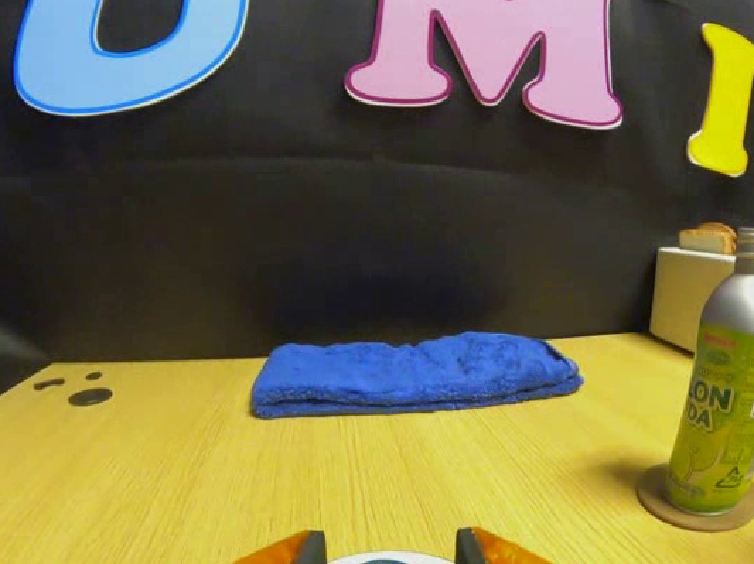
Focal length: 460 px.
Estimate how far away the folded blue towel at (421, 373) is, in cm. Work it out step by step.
Physical size ≈ 30.4 cm
Edges: (253, 384), (575, 364)
Size in pixels = √((575 − 253)² + (384 − 364)²) = 323 px
Distance = focal length × physical size ÷ size in pixels = 460 × 30.4 ÷ 323 = 43.3 cm
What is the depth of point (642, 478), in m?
0.26
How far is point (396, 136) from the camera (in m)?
0.48
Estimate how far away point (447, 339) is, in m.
0.55
